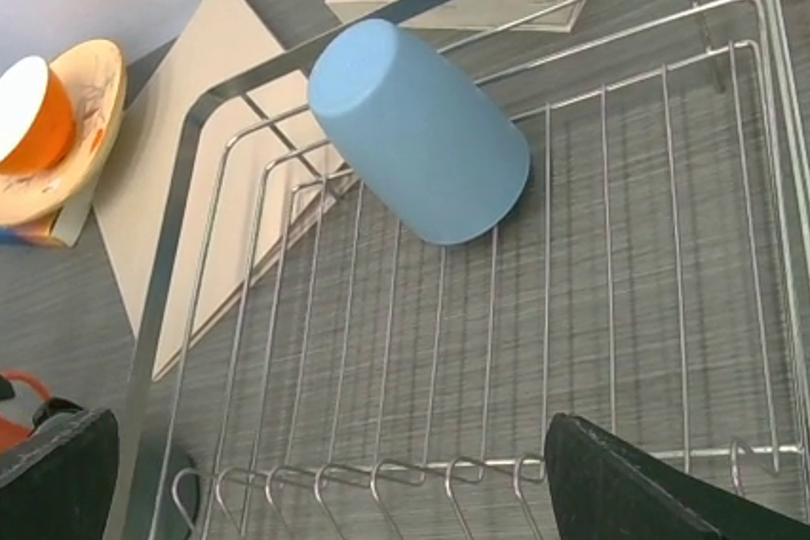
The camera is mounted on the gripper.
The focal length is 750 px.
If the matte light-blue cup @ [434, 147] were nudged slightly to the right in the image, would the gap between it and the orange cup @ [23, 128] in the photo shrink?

No

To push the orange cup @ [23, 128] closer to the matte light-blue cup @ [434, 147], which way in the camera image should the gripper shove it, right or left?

Right

